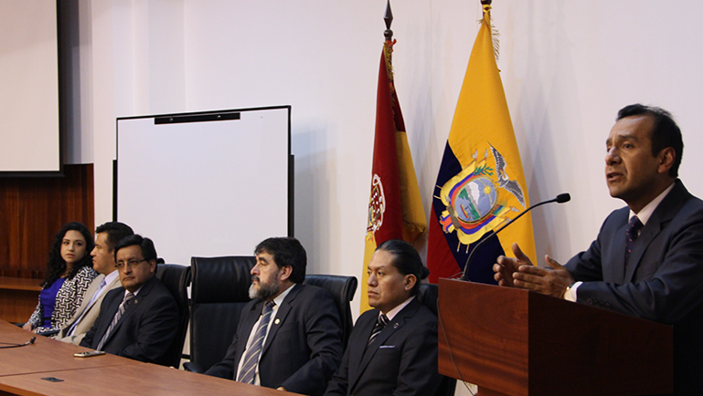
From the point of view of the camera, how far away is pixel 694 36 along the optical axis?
3.04 m

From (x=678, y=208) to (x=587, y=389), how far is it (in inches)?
22.1

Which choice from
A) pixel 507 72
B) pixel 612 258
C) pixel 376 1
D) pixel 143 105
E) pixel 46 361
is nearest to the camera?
pixel 612 258

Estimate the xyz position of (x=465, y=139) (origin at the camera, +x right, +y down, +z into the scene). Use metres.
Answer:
(0.56, -0.29, 3.71)

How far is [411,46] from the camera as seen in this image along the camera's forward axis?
4.51 meters

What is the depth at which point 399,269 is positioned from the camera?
118 inches

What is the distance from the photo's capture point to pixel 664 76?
3157 millimetres

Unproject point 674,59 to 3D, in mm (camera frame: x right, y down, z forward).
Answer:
(1319, -566, 3121)

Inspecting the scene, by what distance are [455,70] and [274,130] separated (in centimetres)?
131

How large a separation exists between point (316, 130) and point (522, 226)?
1.98 meters

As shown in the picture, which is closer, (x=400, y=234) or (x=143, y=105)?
(x=400, y=234)

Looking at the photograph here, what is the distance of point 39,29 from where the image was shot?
644 centimetres

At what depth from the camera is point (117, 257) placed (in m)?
4.05

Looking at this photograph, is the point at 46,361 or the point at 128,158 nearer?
the point at 46,361

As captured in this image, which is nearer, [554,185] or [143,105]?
[554,185]

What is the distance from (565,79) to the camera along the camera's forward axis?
361 centimetres

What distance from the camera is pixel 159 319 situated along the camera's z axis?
385 centimetres

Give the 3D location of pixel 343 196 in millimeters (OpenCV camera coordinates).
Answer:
(-54, -9, 4930)

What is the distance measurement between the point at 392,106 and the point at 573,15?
1.10m

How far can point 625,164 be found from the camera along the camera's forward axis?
200cm

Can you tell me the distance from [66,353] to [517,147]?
2.31 metres

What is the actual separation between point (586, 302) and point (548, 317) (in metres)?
0.22

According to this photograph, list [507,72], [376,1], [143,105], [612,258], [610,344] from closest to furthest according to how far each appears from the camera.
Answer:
[610,344]
[612,258]
[507,72]
[376,1]
[143,105]
